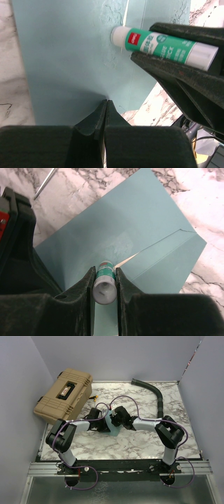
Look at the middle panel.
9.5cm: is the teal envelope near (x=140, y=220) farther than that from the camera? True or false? true
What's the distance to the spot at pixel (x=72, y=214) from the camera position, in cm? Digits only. 18.1
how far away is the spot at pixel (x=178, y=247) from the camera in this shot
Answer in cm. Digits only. 17.8
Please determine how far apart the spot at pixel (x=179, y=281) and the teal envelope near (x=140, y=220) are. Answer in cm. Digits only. 9.5
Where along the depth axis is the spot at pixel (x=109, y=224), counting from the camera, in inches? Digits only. 7.1
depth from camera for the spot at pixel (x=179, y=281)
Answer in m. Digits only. 0.178
